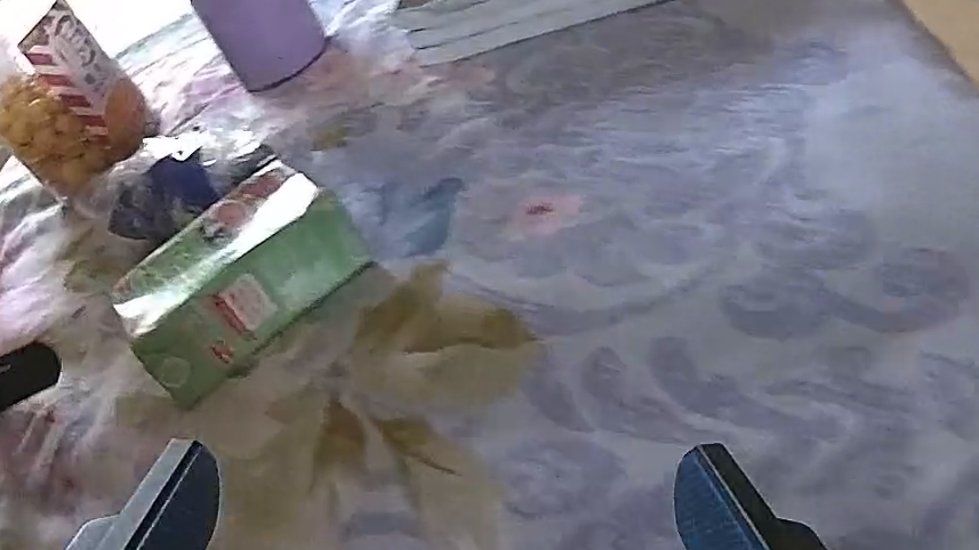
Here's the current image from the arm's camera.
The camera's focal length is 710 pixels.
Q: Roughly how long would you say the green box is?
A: About 83 mm
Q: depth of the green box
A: About 222 mm
